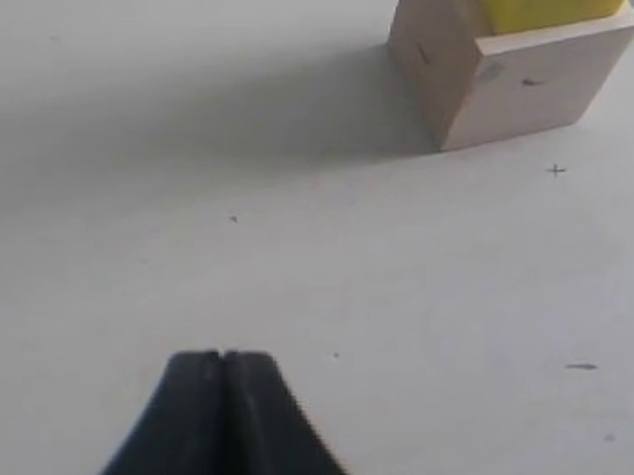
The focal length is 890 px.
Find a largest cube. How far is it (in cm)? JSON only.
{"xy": [486, 87], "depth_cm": 42.0}
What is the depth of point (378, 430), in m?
0.384
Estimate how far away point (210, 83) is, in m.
0.484
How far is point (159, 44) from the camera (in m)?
0.499
